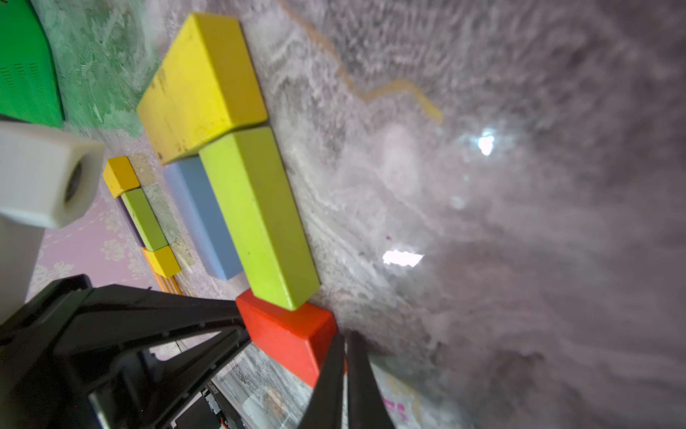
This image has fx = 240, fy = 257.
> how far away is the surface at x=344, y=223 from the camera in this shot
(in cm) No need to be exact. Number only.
8
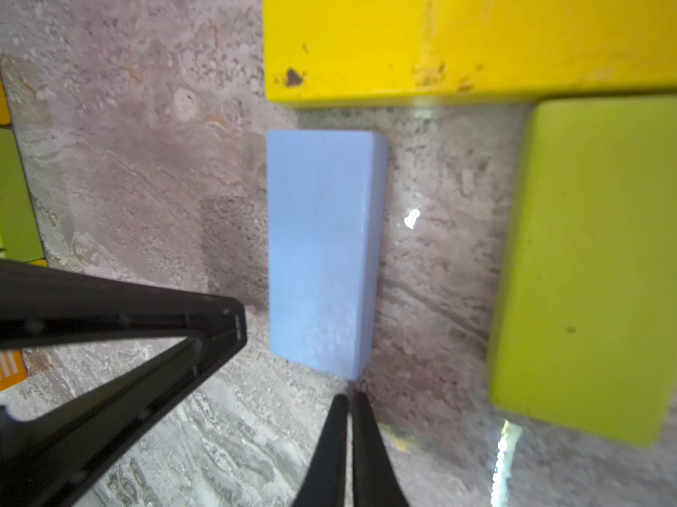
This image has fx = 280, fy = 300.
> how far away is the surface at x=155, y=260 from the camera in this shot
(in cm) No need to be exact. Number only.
12
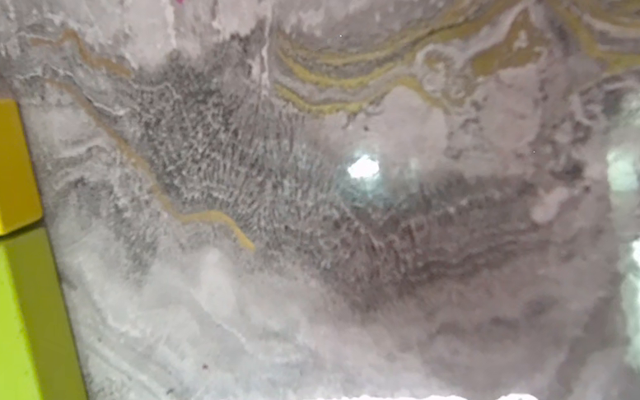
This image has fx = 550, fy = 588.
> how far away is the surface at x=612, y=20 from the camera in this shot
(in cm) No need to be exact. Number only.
10
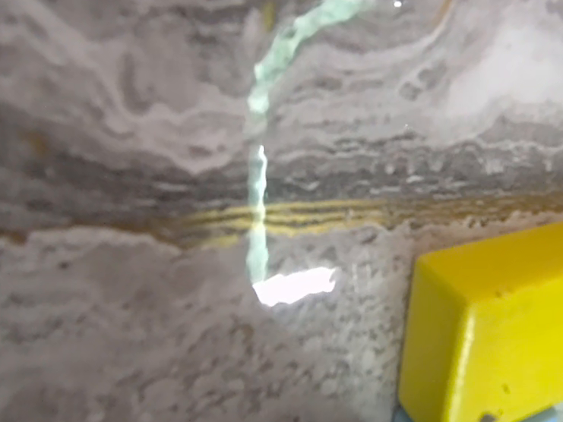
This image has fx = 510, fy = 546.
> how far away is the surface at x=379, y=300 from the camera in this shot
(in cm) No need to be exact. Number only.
8
